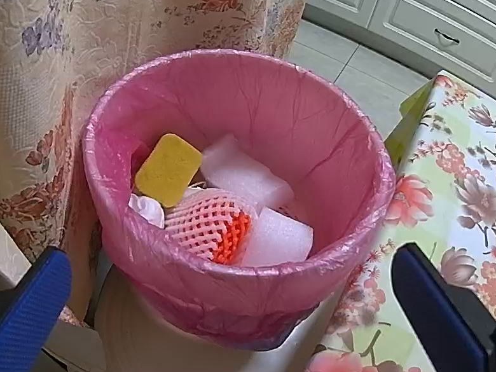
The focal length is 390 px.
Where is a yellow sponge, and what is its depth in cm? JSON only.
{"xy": [171, 165], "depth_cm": 39.5}
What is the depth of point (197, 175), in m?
0.453
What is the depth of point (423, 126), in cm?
47.1
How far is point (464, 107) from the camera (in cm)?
52.3
